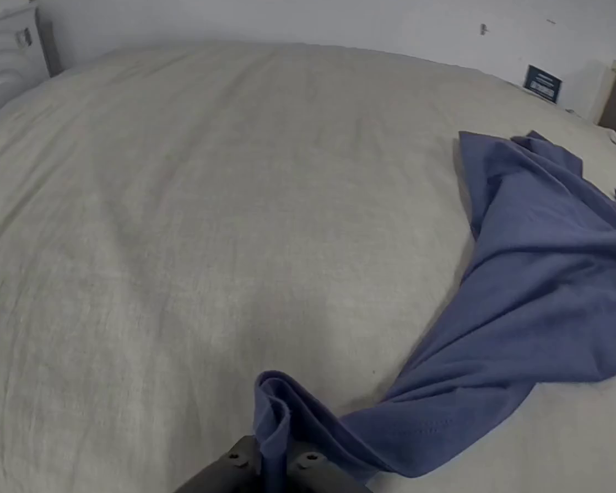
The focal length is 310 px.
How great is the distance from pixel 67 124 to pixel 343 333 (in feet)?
1.496

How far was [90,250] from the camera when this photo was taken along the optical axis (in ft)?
0.565

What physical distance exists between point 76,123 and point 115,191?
0.237 metres

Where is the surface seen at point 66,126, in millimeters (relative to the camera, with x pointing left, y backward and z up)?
(323, -331, 186)

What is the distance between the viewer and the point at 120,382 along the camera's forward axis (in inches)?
4.52

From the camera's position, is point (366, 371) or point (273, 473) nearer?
point (273, 473)

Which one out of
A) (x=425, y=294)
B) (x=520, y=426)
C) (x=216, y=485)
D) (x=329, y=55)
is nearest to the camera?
(x=216, y=485)

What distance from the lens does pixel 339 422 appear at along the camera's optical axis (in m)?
0.106

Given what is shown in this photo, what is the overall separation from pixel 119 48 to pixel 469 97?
3.881 feet

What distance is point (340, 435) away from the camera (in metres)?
0.105

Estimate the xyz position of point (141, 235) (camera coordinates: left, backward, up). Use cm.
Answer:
(10.6, -18.4, 1.0)

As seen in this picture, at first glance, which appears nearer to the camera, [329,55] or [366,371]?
[366,371]

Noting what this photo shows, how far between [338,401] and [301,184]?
0.526ft

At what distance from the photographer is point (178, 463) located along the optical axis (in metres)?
0.094

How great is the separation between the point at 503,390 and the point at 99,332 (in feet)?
0.677

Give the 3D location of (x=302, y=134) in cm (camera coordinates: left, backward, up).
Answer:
(0.3, -29.4, 10.9)

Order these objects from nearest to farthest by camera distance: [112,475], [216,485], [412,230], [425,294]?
[216,485] < [112,475] < [425,294] < [412,230]

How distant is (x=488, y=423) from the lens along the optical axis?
0.368 ft

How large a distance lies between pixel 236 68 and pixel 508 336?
56.4 centimetres

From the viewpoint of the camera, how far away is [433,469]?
101 mm

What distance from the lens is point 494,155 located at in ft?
0.817

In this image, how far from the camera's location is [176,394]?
0.115m

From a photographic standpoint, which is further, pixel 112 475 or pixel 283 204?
pixel 283 204
